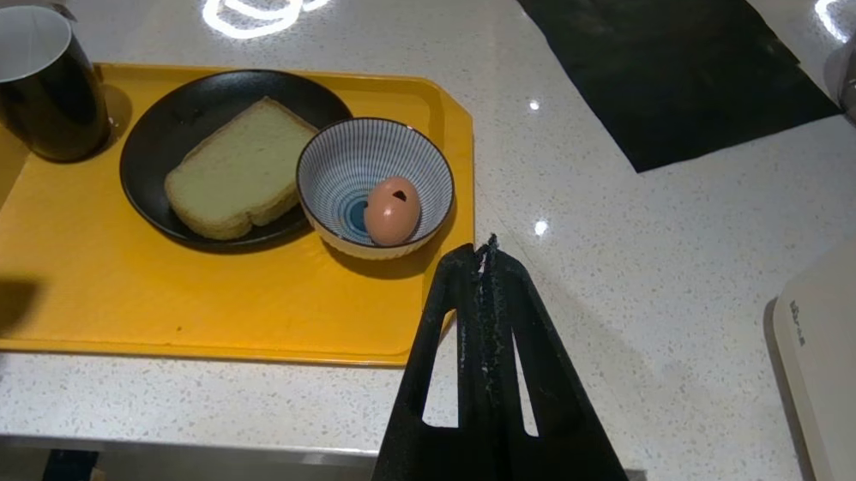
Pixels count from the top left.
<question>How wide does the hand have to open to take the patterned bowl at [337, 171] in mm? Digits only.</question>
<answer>113</answer>
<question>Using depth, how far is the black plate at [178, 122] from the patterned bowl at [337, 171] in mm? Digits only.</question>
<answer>180</answer>
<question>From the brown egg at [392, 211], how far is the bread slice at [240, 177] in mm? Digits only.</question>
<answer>138</answer>
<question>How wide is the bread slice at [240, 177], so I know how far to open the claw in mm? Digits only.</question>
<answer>131</answer>
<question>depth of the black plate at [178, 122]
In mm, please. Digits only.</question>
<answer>501</answer>
